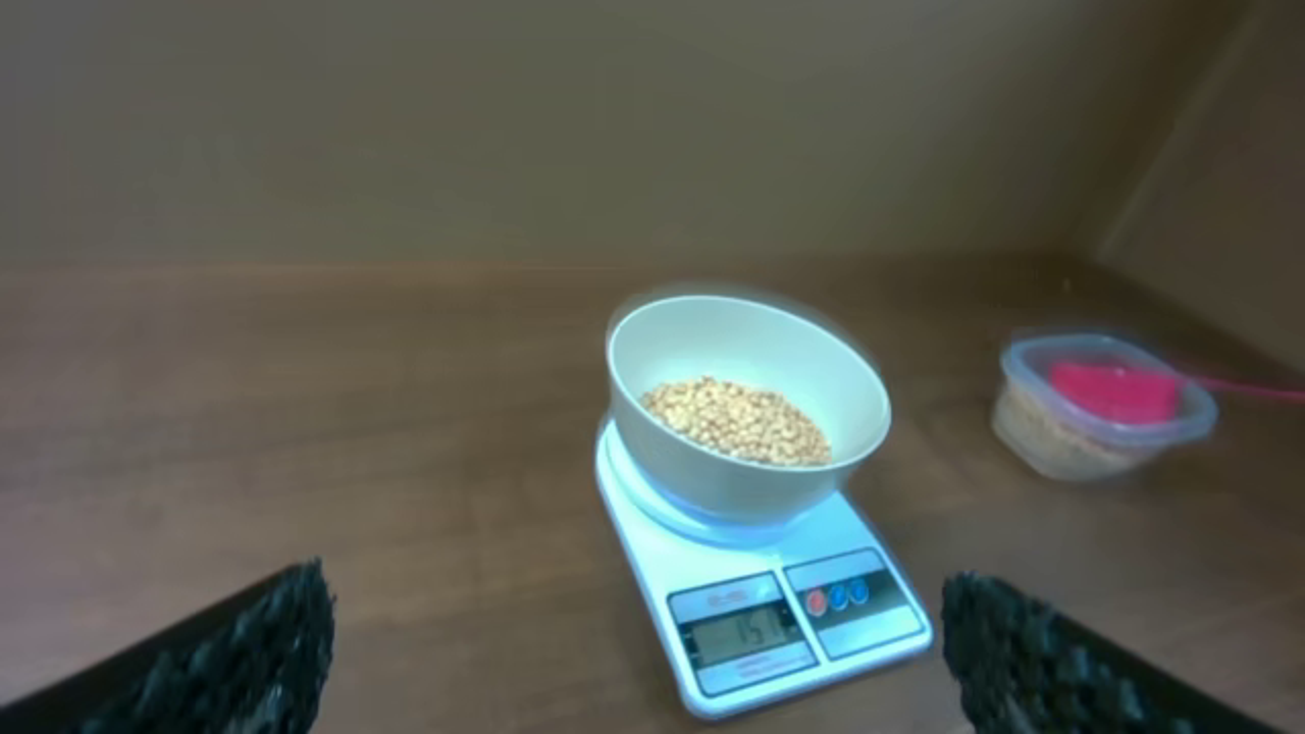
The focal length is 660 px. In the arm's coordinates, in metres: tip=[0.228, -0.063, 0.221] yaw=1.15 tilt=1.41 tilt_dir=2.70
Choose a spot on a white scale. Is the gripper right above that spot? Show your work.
White scale: at (786, 610)
Where the gripper would land: below the picture
Error right in the picture: about 0.108 m
Error up in the picture: about 0.157 m
Picture right, in the arm's axes = (cos(yaw), sin(yaw)) = (cos(1.15), sin(1.15)) = (0.408, 0.913)
Picture up, in the arm's axes = (-sin(yaw), cos(yaw)) = (-0.913, 0.408)
Move = error right * picture right + error up * picture up = 0.108 * (0.408, 0.913) + 0.157 * (-0.913, 0.408) = (-0.099, 0.163) m
Goal = tip + move = (0.228, -0.063) + (-0.099, 0.163) = (0.129, 0.100) m
Length of the move = sqrt((-0.099)^2 + 0.163^2) = 0.191 m
Lined up (within 0.02 m)? 0.191 >= 0.02, so no
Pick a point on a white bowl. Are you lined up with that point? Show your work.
White bowl: at (686, 337)
Where the gripper would land: below the picture
Error right in the picture: about 0.048 m
Error up in the picture: about 0.328 m
Picture right, in the arm's axes = (cos(yaw), sin(yaw)) = (cos(1.15), sin(1.15)) = (0.408, 0.913)
Picture up, in the arm's axes = (-sin(yaw), cos(yaw)) = (-0.913, 0.408)
Move = error right * picture right + error up * picture up = 0.048 * (0.408, 0.913) + 0.328 * (-0.913, 0.408) = (-0.280, 0.178) m
Goal = tip + move = (0.228, -0.063) + (-0.280, 0.178) = (-0.052, 0.115) m
Length of the move = sqrt((-0.280)^2 + 0.178^2) = 0.332 m
Lined up (within 0.02 m)? 0.332 >= 0.02, so no
